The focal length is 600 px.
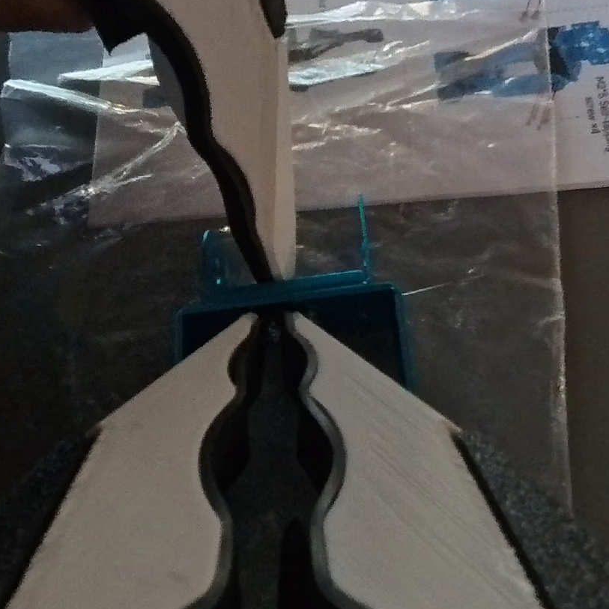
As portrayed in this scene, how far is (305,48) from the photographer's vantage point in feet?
0.691

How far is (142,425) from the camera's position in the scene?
95 millimetres

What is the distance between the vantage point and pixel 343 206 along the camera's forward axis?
18.6cm

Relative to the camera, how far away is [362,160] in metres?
0.192

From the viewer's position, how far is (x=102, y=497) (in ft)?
0.263

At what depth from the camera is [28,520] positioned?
0.076 m

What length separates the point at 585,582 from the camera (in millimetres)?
70

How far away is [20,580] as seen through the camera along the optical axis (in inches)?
2.64

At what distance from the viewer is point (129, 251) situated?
189 mm
